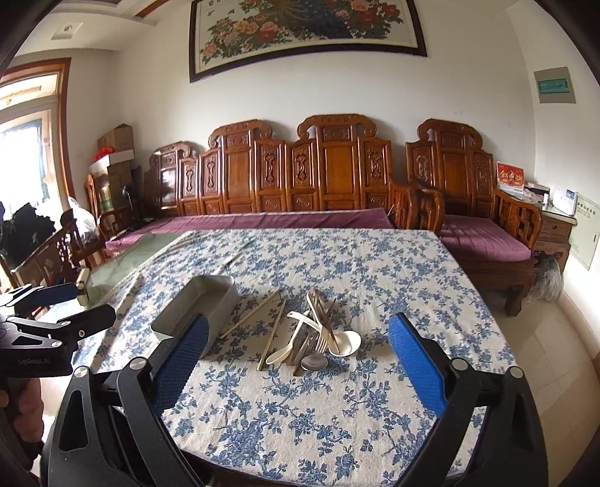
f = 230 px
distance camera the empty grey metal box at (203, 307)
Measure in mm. It's 502 mm away.
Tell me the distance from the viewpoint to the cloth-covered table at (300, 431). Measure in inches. Around 9.6 in.
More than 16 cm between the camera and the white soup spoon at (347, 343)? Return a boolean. true
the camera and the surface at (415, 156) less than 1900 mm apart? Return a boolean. true
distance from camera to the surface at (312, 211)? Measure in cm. About 149.0 cm from the camera.
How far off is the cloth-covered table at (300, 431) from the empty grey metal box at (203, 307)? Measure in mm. They're about 362 mm apart.
